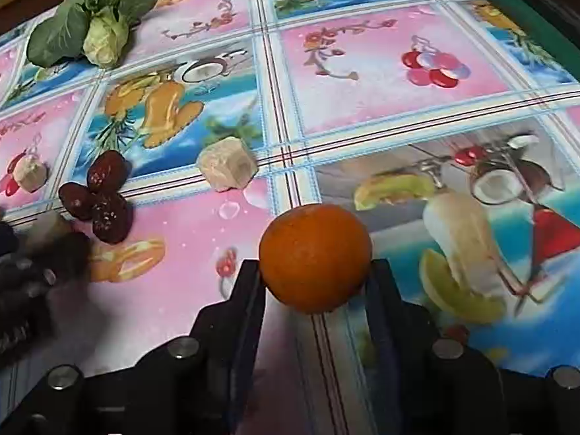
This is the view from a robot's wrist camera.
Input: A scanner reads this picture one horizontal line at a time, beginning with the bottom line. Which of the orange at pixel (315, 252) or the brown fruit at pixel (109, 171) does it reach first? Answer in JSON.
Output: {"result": "the orange"}
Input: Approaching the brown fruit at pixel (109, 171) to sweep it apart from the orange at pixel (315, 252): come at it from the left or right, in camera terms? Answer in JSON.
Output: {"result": "right"}
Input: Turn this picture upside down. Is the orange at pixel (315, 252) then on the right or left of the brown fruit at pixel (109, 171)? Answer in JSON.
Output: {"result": "left"}
